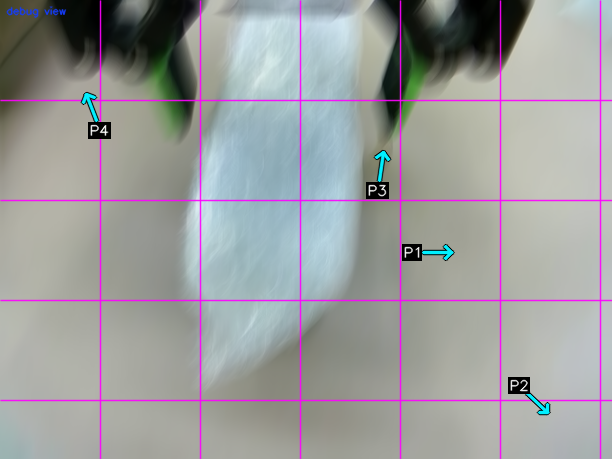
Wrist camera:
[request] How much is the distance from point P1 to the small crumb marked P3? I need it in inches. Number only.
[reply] 2.8
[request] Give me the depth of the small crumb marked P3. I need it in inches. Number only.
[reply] 7.8
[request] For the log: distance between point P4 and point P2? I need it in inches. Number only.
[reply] 14.8
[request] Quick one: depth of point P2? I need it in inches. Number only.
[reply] 5.7
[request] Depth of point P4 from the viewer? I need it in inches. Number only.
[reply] 8.4
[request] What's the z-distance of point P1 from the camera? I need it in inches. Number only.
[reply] 7.0
